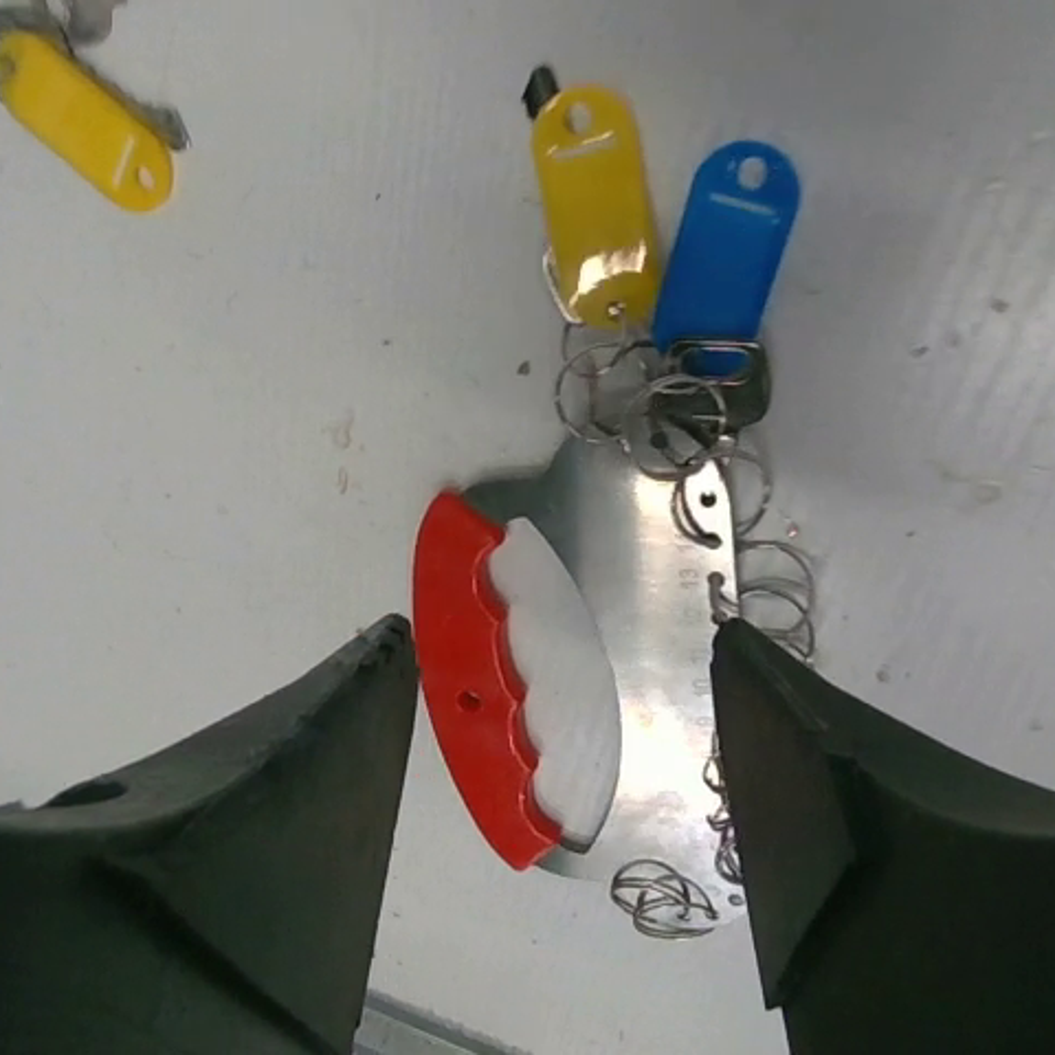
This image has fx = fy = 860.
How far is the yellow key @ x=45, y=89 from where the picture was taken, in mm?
199 millimetres
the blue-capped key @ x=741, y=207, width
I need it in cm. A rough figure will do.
2 centimetres
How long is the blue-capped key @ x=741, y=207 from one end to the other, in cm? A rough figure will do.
4 centimetres
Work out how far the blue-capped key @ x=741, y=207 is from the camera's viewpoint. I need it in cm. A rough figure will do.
17 centimetres
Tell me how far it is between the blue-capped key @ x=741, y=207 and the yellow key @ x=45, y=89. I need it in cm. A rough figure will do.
17 centimetres
